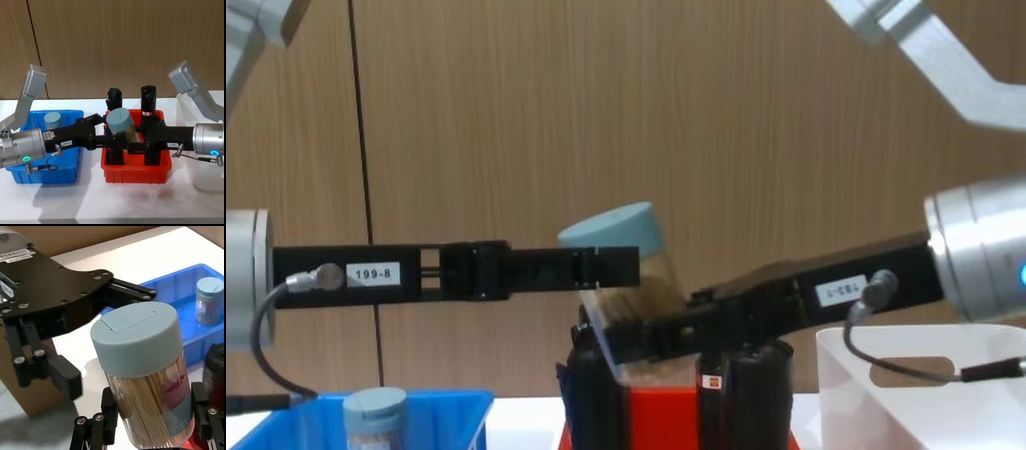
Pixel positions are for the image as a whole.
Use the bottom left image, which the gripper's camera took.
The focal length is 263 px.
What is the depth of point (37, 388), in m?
0.98
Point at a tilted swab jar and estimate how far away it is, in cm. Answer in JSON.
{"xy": [143, 373], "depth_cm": 12.3}
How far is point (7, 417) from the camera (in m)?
1.07
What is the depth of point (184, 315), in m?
0.53
